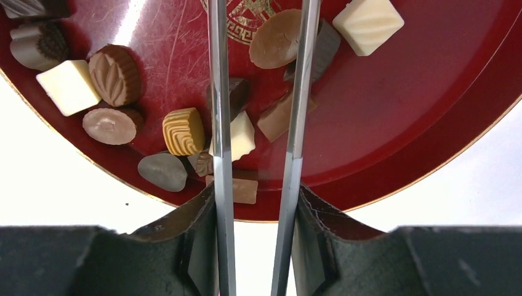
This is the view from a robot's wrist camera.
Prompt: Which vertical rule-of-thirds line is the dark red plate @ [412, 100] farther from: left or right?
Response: Left.

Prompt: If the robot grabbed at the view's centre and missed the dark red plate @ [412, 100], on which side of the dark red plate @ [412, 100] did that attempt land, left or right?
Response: Left.

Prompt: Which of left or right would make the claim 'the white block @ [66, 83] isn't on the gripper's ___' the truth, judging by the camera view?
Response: Right.

